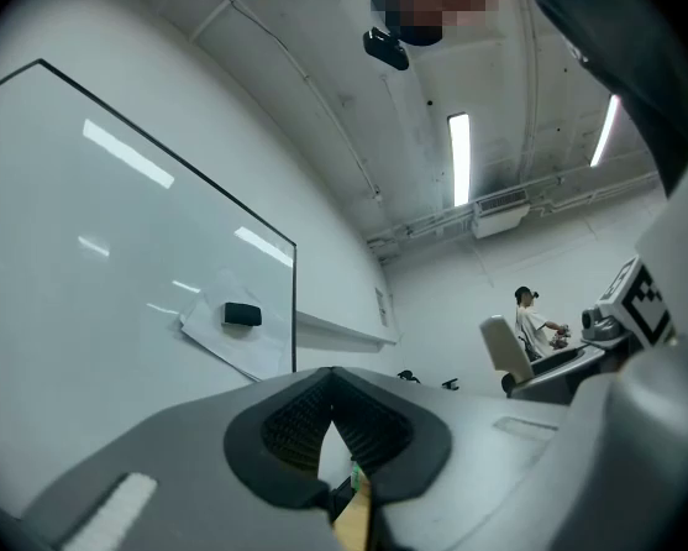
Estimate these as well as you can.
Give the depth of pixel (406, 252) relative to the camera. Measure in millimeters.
3773 millimeters
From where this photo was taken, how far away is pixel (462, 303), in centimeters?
287.1 centimeters
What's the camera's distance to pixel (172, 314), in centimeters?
30.5 centimeters
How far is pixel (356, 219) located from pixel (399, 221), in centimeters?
87.8 centimeters
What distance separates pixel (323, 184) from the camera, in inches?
88.5 inches
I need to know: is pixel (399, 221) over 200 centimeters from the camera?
Yep
